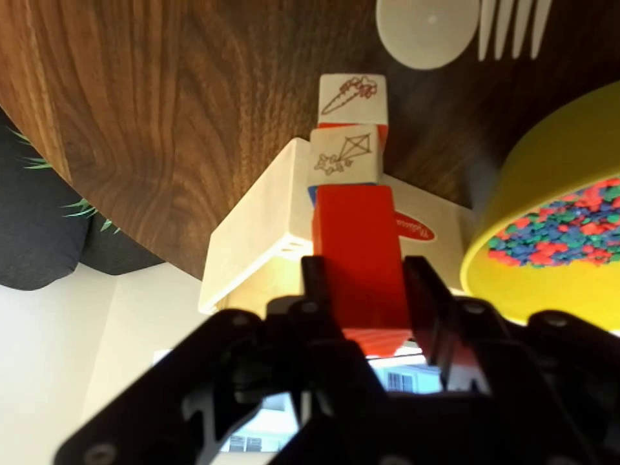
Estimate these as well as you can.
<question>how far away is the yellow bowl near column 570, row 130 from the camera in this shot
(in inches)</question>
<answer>About 7.9 inches</answer>
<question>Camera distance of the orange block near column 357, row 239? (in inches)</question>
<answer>About 6.7 inches</answer>
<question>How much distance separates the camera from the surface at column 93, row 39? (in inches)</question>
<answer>About 8.1 inches</answer>
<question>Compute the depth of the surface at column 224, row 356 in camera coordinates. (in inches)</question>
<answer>About 4.1 inches</answer>
